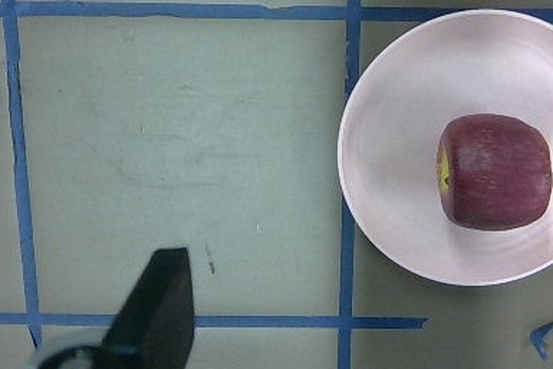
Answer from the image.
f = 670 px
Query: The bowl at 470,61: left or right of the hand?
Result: The bowl at 470,61 lies to the gripper's right.
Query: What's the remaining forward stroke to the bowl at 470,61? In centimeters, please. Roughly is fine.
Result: Along the tool axis, the bowl at 470,61 sits beyond the tool tip by 32 centimeters.
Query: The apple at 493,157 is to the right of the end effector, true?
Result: yep
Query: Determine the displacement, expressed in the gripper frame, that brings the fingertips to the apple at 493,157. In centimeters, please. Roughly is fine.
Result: Measured from the fingertips in the end effector's frame, the apple at 493,157 lies 7 centimeters to the right, 5 centimeters down and 25 centimeters forward.
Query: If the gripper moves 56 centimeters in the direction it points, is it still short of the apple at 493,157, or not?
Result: nope
